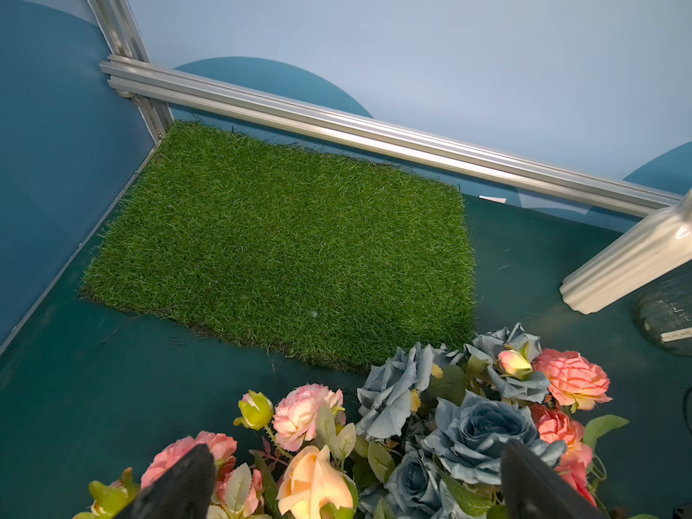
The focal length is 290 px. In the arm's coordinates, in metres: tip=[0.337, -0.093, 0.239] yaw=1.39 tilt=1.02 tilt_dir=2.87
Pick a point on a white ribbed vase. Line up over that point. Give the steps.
White ribbed vase: at (671, 236)
Going straight down, the gripper lands at: (328, 460)
Error right in the image ≈ 0.338 m
Error up in the image ≈ 0.183 m
Image right, in the arm's axes = (cos(yaw), sin(yaw)) = (cos(1.39), sin(1.39)) = (0.180, 0.984)
Image up, in the arm's axes = (-sin(yaw), cos(yaw)) = (-0.984, 0.180)
Move = error right · image right + error up · image up = 0.338 · (0.180, 0.984) + 0.183 · (-0.984, 0.180) = (-0.119, 0.366) m
New position = tip + move = (0.337, -0.093) + (-0.119, 0.366) = (0.218, 0.273) m
Distance to move = √((-0.119)² + 0.366²) = 0.385 m
Lined up before moving (within 0.02 m)? 0.385 ≥ 0.02, so no
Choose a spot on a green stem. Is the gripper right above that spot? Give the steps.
Green stem: at (267, 429)
Going straight down, the gripper lands at: (328, 460)
Error right in the image ≈ -0.052 m
Error up in the image ≈ 0.023 m
Image right, in the arm's axes = (cos(yaw), sin(yaw)) = (cos(1.39), sin(1.39)) = (0.180, 0.984)
Image up, in the arm's axes = (-sin(yaw), cos(yaw)) = (-0.984, 0.180)
Move = error right · image right + error up · image up = -0.052 · (0.180, 0.984) + 0.023 · (-0.984, 0.180) = (-0.032, -0.047) m
New position = tip + move = (0.337, -0.093) + (-0.032, -0.047) = (0.305, -0.140) m
Distance to move = √((-0.032)² + (-0.047)²) = 0.057 m
Lined up (within 0.02 m)? 0.057 ≥ 0.02, so no
